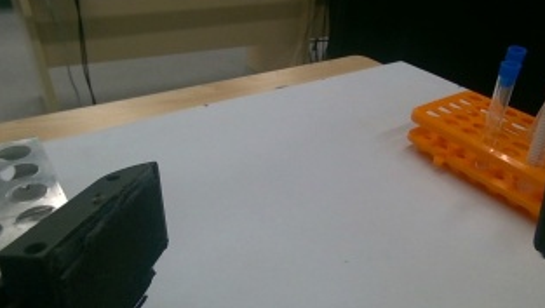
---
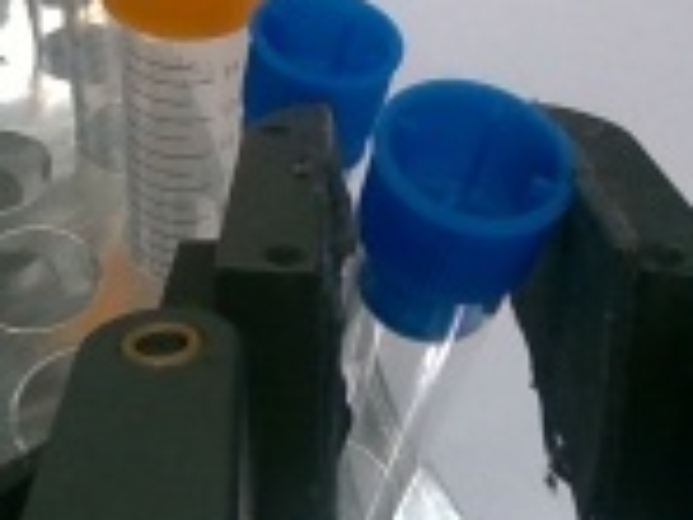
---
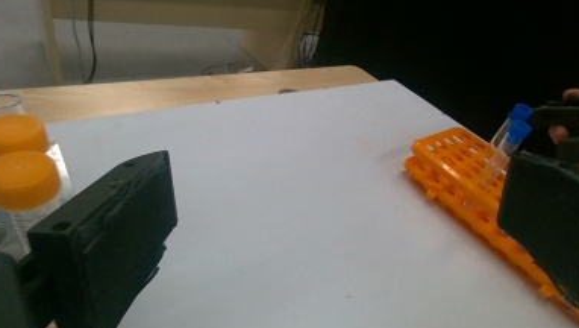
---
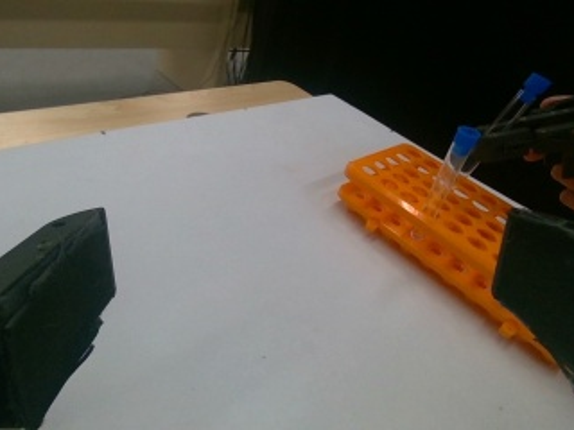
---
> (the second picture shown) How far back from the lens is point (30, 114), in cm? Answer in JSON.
{"estimate_cm": 16.9}
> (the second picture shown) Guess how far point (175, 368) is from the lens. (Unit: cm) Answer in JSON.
{"estimate_cm": 7.1}
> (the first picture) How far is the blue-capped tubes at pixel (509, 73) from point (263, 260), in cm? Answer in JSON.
{"estimate_cm": 26.0}
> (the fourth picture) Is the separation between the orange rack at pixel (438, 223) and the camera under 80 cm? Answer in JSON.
{"estimate": true}
